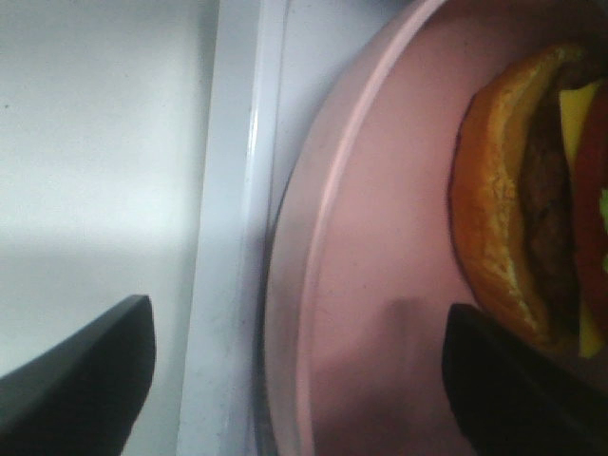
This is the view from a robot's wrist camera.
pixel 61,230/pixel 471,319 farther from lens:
Pixel 61,230.
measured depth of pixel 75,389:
77 millimetres.
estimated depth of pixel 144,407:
157 millimetres.
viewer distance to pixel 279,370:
101 millimetres.
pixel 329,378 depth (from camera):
136 millimetres.
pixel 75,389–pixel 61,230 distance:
78 millimetres.
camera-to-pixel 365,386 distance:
145 millimetres.
